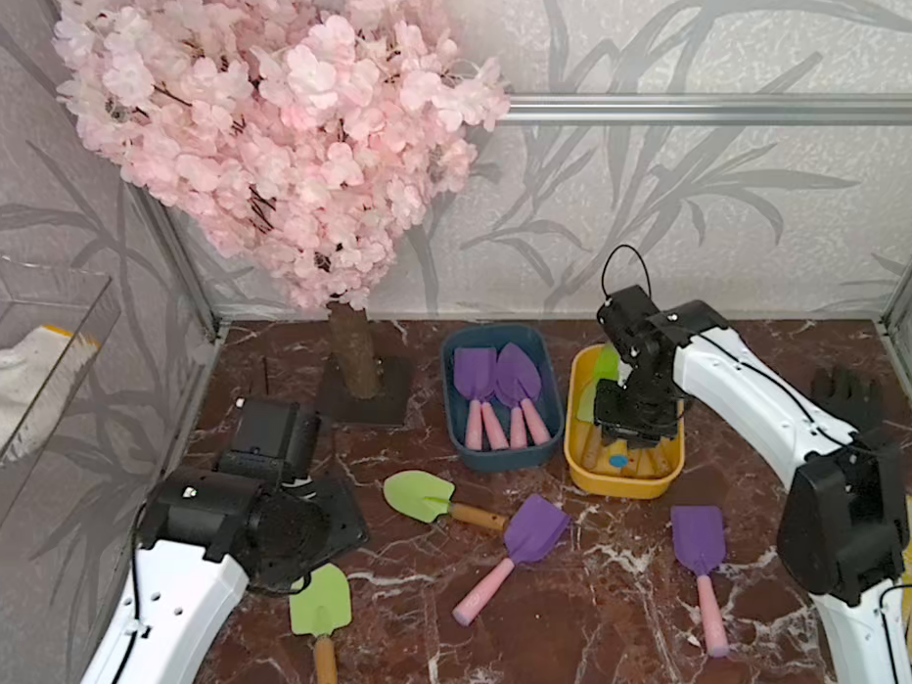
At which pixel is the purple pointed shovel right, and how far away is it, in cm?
(512, 370), 113.5 cm
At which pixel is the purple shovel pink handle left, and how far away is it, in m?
(473, 370), 1.132 m
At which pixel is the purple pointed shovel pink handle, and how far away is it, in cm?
(518, 376), 113.5 cm
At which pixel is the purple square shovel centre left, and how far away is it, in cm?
(498, 438), 104.1 cm
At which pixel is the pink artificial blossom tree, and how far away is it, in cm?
(303, 113), 64.9 cm
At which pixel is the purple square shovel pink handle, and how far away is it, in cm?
(536, 531), 97.1 cm
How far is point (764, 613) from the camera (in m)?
0.908
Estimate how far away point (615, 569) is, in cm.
94.5
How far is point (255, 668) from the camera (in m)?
0.865
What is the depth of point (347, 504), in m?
0.667
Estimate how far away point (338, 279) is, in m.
0.861
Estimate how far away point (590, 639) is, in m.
0.883
